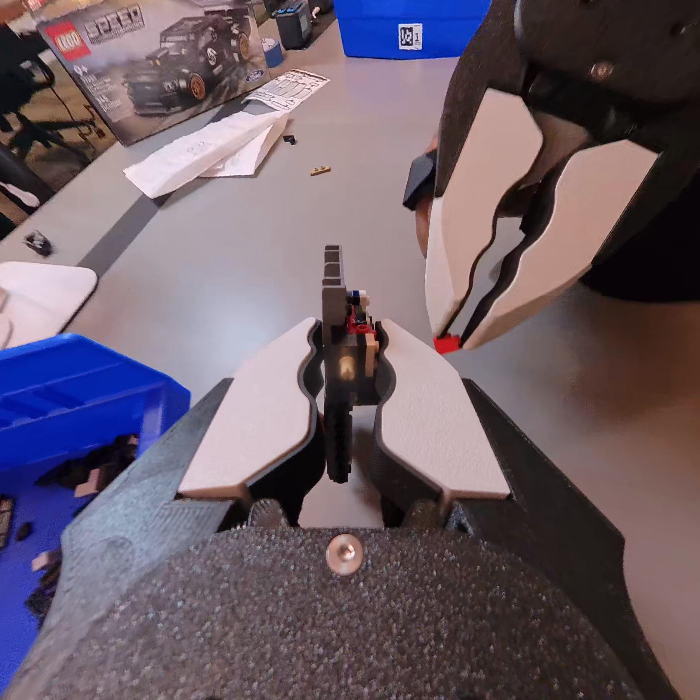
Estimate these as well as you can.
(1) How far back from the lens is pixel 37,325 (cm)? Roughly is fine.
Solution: Along the camera's viewing axis, pixel 37,325 is 30 centimetres out.
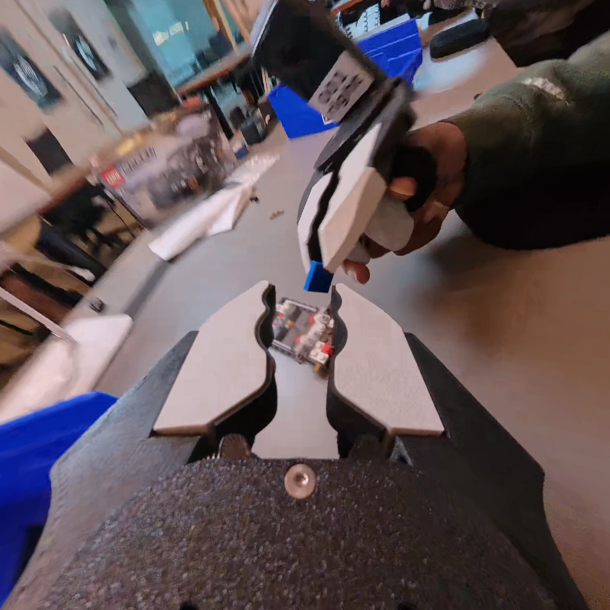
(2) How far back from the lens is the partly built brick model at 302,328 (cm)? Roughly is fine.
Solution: Along the camera's viewing axis, the partly built brick model at 302,328 is 25 centimetres out.
